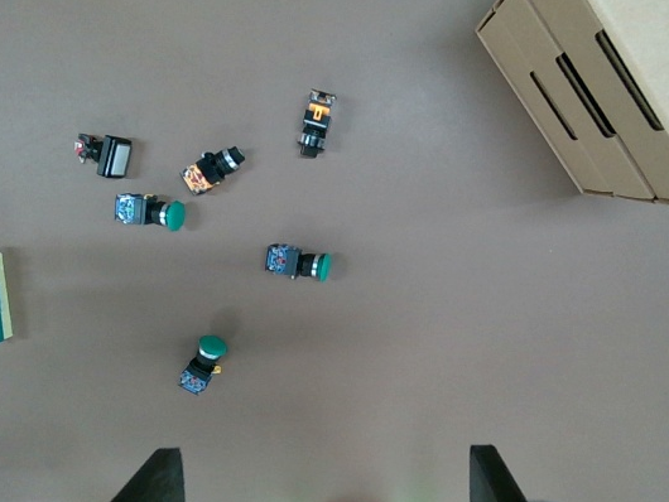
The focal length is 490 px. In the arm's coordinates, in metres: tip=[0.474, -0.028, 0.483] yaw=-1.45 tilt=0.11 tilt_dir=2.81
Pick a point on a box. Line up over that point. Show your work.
Box: at (631, 67)
Where the gripper would land: (364, 243)
Offset right in the picture ≈ 0.205 m
Offset up in the picture ≈ 0.167 m
Picture right, in the arm's axes = (cos(yaw), sin(yaw)) = (cos(-1.45), sin(-1.45)) = (0.121, -0.993)
Picture up, in the arm's axes = (-sin(yaw), cos(yaw)) = (0.993, 0.121)
Move = offset right * picture right + offset up * picture up = 0.205 * (0.121, -0.993) + 0.167 * (0.993, 0.121) = (0.191, -0.183) m
Target = tip + move = (0.474, -0.028) + (0.191, -0.183) = (0.665, -0.211) m
Length of the move = sqrt(0.191^2 + (-0.183)^2) = 0.265 m
Lined up to begin with (within 0.02 m)? 0.265 >= 0.02, so no
